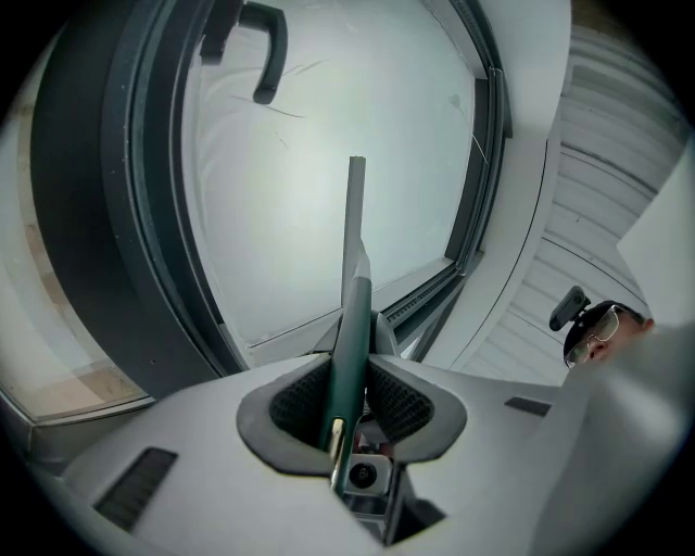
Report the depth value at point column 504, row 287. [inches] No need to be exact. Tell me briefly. Its depth is about 40 in.
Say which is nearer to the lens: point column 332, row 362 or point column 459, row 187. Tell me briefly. Point column 332, row 362 sits closer.
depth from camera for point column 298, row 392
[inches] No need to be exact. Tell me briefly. 3 in.
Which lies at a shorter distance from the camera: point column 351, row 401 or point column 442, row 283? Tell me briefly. That's point column 351, row 401.
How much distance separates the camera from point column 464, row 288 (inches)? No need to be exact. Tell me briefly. I'd say 49 in.
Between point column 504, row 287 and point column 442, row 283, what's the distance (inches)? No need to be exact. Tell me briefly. Best guess: 40 in.
